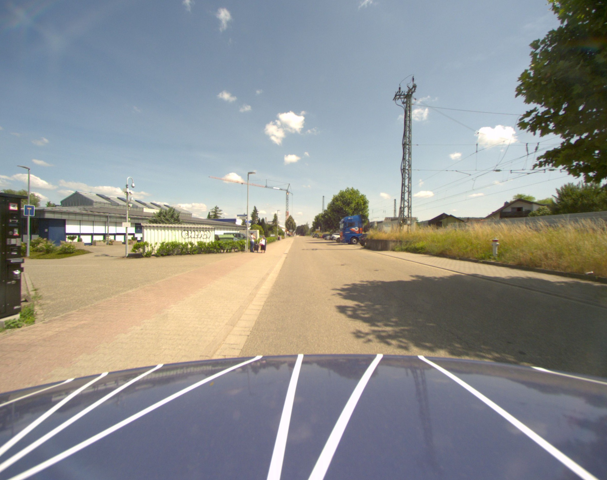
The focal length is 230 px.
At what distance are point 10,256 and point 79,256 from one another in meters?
17.8

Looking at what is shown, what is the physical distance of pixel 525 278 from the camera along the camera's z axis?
8.21 metres

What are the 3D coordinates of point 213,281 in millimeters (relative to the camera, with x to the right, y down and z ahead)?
(-3033, 1393, 7879)

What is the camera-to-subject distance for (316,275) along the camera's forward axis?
9.64m

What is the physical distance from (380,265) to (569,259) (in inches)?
263

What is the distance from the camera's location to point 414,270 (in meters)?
10.4

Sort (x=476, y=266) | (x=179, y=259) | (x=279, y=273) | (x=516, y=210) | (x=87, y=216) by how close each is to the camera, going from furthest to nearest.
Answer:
(x=516, y=210) → (x=87, y=216) → (x=179, y=259) → (x=476, y=266) → (x=279, y=273)

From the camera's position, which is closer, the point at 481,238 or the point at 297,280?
the point at 297,280

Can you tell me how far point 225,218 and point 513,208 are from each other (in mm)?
74628

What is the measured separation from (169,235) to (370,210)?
31.3 m

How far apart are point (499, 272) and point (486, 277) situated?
1360 mm

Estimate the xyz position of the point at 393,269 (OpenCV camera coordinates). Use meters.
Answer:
(4.24, 1.37, 11.10)

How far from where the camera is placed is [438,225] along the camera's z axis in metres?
72.0

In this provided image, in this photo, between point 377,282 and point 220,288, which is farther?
point 377,282

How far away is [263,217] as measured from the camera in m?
56.8

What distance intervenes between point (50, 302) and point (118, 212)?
28905mm

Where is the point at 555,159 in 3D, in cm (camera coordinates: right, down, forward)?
(644, -205, 603)

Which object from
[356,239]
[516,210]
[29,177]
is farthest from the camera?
[516,210]

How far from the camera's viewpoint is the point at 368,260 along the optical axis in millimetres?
14697

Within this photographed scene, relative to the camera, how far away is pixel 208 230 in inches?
686

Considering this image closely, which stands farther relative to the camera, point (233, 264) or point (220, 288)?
point (233, 264)

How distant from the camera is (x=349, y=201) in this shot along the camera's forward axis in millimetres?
36596

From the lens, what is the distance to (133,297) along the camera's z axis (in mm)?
5714
